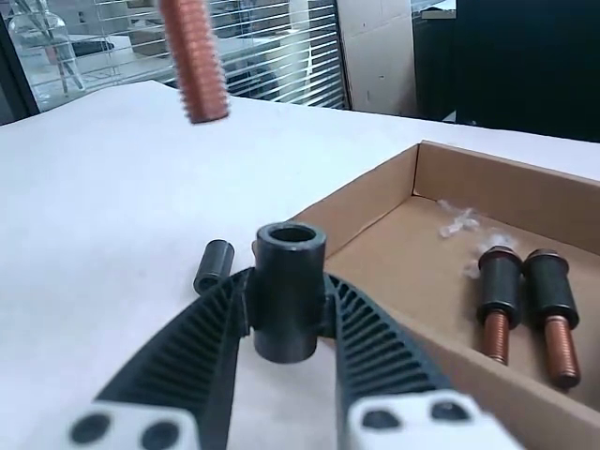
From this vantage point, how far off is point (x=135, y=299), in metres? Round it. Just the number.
0.24

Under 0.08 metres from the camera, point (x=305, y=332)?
no

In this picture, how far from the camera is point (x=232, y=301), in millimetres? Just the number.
111

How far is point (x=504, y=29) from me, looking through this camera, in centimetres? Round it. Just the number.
64

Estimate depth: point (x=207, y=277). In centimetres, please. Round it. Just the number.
23

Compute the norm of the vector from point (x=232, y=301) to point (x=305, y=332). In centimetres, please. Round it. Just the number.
2

